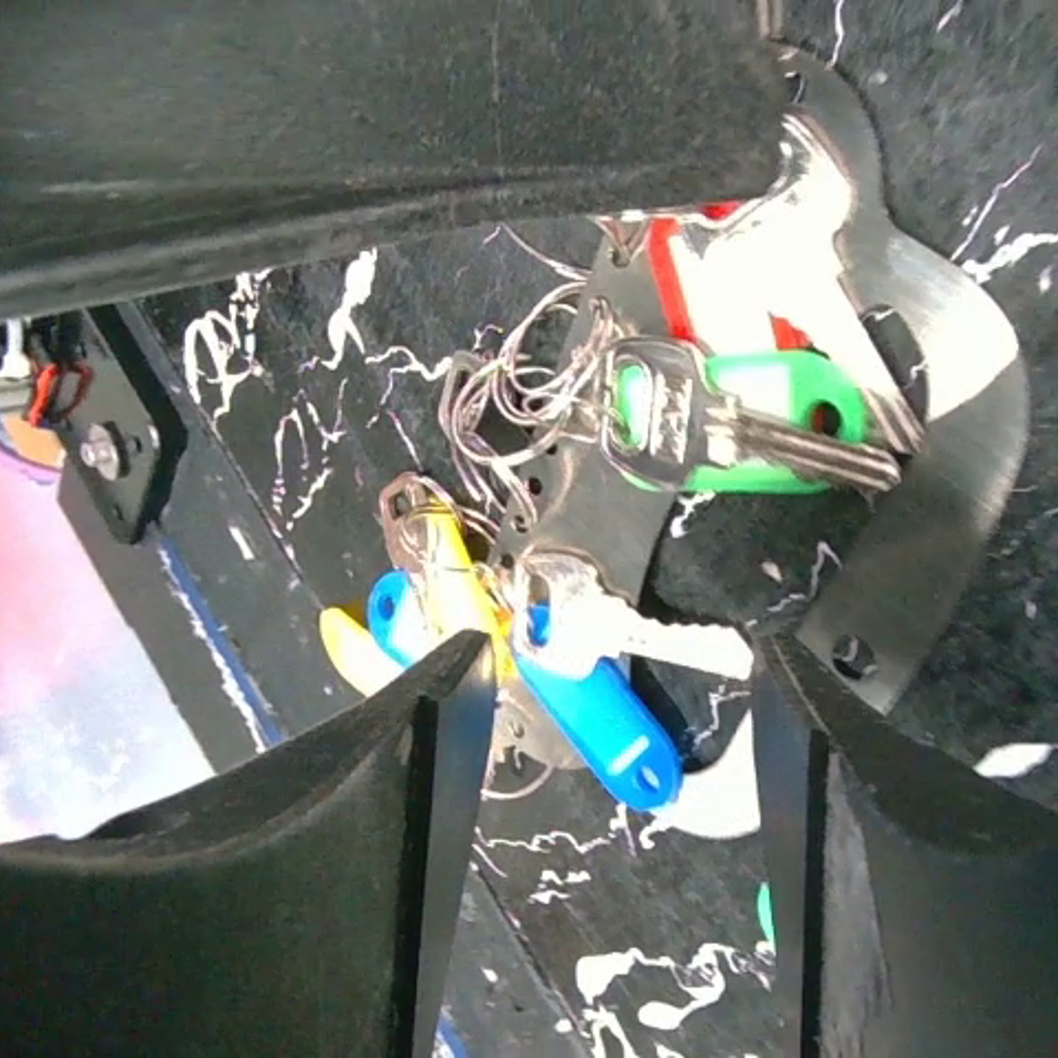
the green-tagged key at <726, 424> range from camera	6.0 in
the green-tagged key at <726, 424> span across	0.9 in
